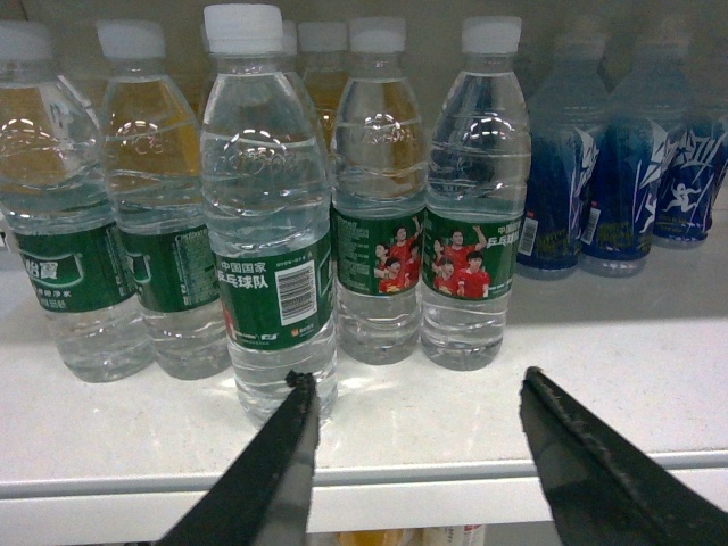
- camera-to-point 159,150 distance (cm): 24.9
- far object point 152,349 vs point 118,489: point 152,349
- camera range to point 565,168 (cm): 39.4
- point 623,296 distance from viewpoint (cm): 41.8
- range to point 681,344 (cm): 35.1
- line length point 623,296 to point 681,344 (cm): 7.6
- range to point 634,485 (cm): 6.6
